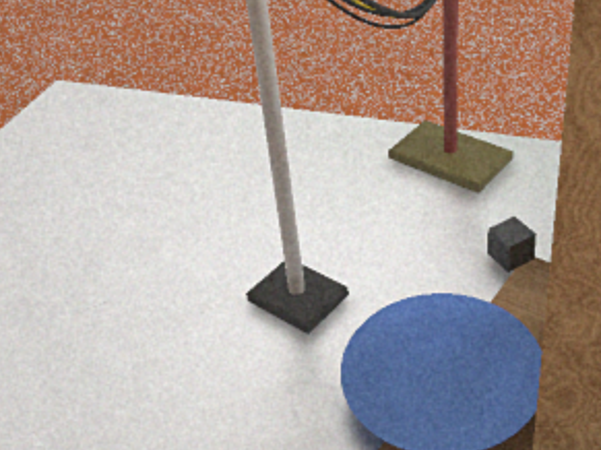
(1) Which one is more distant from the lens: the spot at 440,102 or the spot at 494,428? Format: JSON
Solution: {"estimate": "spot at 440,102"}
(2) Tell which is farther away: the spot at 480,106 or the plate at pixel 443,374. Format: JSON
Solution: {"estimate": "spot at 480,106"}
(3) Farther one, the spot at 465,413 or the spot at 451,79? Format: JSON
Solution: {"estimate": "spot at 451,79"}
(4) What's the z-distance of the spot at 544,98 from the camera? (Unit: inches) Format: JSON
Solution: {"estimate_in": 102.5}
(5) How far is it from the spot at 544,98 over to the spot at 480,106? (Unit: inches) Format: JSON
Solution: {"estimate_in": 8.2}
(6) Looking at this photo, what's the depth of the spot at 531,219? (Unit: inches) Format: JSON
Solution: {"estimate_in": 36.5}
